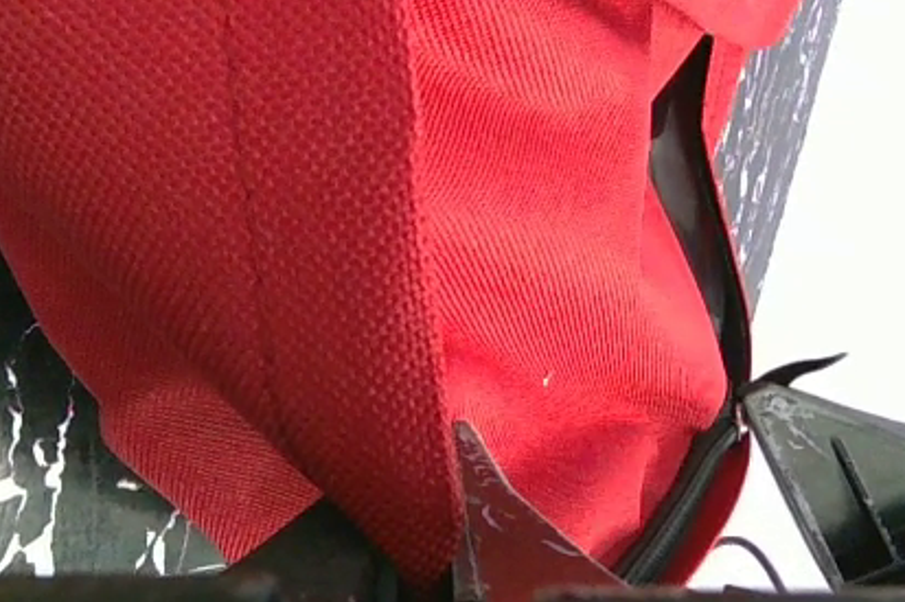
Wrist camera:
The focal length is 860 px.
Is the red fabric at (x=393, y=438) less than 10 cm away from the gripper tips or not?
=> yes
